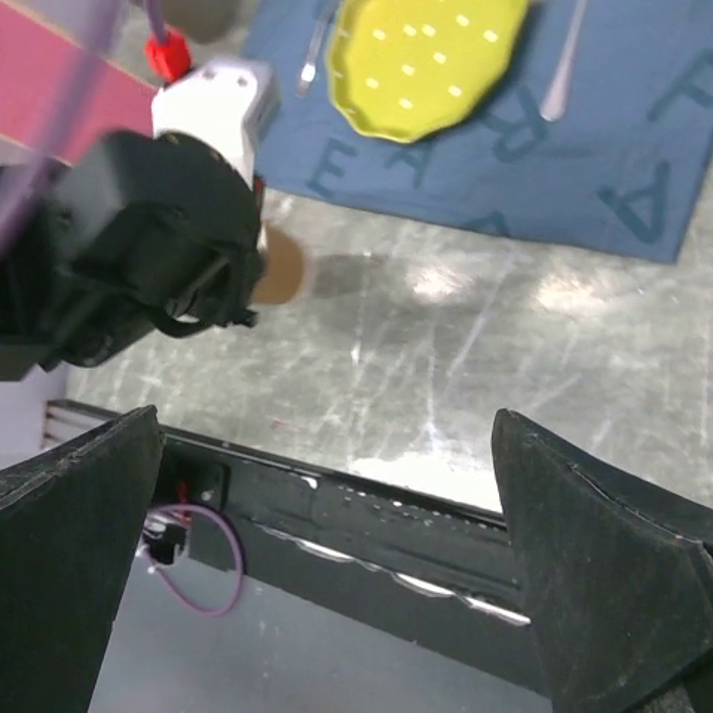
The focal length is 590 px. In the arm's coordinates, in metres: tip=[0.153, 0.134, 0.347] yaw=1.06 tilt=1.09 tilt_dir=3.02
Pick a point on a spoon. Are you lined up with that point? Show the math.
Spoon: at (556, 100)
Where the gripper would land if lowered vertically: (617, 410)
Gap right in the image ≈ -0.034 m
Gap up in the image ≈ 0.245 m
Image right, in the arm's axes = (cos(yaw), sin(yaw)) = (cos(1.06), sin(1.06)) = (0.489, 0.872)
Image up, in the arm's axes = (-sin(yaw), cos(yaw)) = (-0.872, 0.489)
Move = gap right * image right + gap up * image up = -0.034 * (0.489, 0.872) + 0.245 * (-0.872, 0.489) = (-0.230, 0.090) m
Target = tip + move = (0.153, 0.134) + (-0.230, 0.090) = (-0.077, 0.224) m
Length of the move = sqrt((-0.230)^2 + 0.090^2) = 0.247 m
Lined up (within 0.02 m)? 0.247 >= 0.02, so no
